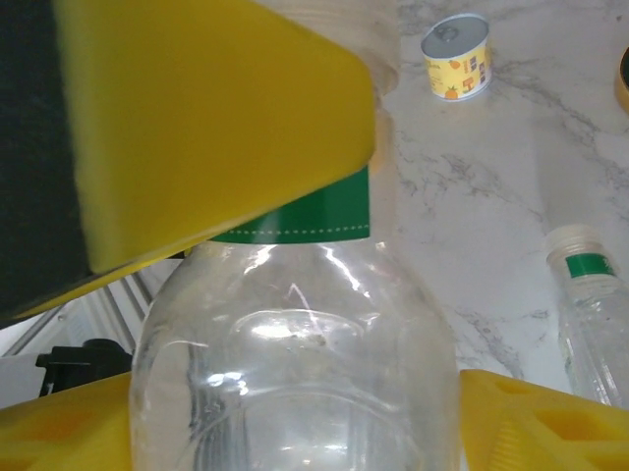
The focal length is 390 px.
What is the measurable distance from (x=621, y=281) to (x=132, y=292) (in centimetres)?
56.3

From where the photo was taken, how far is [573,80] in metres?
0.413

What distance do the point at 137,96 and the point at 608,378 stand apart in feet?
1.161

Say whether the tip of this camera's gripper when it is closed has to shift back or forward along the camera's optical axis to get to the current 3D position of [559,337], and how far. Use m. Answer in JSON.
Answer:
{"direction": "forward", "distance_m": 0.215}

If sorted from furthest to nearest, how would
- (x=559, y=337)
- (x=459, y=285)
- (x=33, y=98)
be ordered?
(x=459, y=285)
(x=559, y=337)
(x=33, y=98)

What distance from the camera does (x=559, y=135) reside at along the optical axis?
0.390 m

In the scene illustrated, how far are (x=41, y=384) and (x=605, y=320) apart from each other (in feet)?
1.438

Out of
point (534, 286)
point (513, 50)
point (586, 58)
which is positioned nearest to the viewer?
point (534, 286)

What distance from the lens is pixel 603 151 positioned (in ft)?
1.191

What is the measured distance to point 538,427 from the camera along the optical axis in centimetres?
6.4

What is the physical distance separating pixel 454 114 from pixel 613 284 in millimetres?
265

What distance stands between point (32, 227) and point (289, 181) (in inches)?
1.15

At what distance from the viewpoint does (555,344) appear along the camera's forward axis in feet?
1.006

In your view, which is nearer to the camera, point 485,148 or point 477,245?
point 477,245

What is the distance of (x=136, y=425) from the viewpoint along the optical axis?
0.074 meters

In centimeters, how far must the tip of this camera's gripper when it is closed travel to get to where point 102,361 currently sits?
31.5

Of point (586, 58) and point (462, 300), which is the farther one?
point (586, 58)

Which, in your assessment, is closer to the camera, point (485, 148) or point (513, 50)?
point (485, 148)

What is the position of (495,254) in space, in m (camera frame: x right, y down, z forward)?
(0.170, 0.015, 0.361)

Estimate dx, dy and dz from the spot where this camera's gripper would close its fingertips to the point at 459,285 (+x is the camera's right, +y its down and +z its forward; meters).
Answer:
(0.136, 0.008, 0.269)

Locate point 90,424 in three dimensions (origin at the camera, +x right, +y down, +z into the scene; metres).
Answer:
(-0.038, 0.032, 0.065)

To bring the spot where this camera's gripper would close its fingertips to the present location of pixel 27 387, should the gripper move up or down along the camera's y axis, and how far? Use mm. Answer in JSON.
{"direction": "down", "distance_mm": 81}

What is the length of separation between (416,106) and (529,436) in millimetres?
485

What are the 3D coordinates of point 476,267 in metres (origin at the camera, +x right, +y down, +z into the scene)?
(0.153, 0.027, 0.363)

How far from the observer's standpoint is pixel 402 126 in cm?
48.8

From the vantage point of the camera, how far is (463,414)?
0.294 ft

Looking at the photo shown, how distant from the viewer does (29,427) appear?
6.6cm
